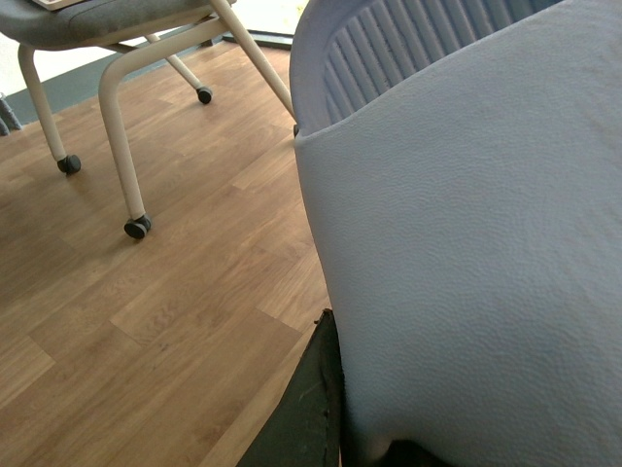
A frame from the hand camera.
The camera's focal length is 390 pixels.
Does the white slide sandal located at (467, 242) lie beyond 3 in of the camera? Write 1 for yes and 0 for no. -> 0
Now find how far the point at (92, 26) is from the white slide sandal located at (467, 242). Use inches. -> ~31.4 in
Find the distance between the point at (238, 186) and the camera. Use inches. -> ~39.4 in
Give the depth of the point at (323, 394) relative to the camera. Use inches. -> ~2.5 in
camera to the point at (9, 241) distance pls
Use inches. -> ~36.1 in
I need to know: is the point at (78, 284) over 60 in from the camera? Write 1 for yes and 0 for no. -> 0
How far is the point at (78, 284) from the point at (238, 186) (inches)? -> ~16.8 in
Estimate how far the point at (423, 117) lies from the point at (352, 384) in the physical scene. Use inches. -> ~1.9 in
